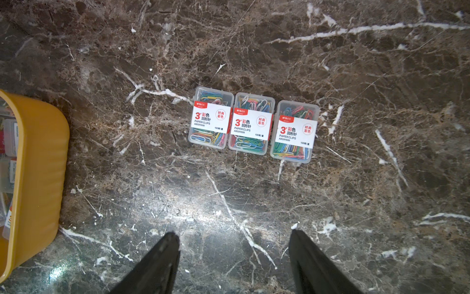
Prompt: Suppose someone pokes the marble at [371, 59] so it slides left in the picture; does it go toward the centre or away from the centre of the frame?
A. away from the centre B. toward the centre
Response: B. toward the centre

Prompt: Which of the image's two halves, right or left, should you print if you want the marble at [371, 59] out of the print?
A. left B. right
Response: A. left

